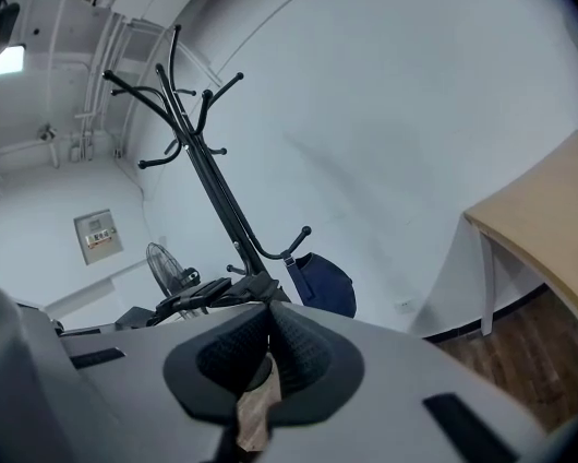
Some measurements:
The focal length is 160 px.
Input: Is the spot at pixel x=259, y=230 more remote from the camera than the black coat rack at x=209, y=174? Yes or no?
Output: Yes
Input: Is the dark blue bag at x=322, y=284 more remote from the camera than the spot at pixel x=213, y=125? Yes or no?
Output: No
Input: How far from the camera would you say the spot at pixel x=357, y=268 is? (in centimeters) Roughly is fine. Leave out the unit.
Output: 85
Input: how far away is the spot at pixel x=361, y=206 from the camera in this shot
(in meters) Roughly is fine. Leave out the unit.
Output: 0.75
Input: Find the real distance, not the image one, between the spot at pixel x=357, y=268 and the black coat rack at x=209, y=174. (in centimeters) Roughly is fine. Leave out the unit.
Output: 81
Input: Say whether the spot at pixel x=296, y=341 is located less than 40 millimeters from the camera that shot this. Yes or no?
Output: No
